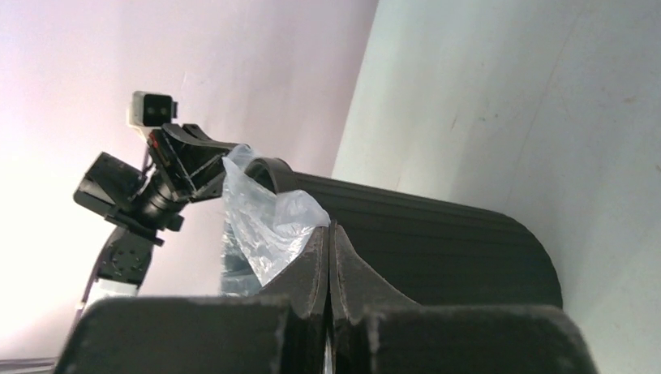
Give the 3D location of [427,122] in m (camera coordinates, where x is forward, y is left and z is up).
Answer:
(0.515, -0.142, 0.096)

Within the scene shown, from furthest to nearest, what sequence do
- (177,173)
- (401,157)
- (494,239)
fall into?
1. (401,157)
2. (177,173)
3. (494,239)

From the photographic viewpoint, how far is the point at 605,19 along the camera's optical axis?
0.306m

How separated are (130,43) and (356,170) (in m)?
0.469

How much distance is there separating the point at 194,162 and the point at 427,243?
286 millimetres

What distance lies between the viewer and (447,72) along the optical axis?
487mm

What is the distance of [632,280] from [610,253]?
0.080 feet

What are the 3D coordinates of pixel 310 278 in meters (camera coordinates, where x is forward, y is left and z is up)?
(0.087, 0.005, -0.023)

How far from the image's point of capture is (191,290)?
34.12 inches

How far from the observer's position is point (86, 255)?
0.739 meters

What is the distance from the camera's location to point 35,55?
577 millimetres

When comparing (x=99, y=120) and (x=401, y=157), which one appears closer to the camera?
(x=401, y=157)

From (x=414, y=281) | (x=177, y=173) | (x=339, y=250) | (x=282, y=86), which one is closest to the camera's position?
(x=339, y=250)

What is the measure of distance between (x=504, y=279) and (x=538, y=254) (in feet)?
0.217

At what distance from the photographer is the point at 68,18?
572mm

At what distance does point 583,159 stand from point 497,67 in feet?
0.506

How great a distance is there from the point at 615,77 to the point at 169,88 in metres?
0.670

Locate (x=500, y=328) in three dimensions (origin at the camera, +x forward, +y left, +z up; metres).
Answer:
(0.031, -0.015, -0.013)

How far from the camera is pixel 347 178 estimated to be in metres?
0.732

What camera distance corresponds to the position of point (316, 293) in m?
0.077

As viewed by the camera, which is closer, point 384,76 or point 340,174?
point 384,76

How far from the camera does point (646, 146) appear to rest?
26.9cm

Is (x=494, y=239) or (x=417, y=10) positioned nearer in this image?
(x=494, y=239)
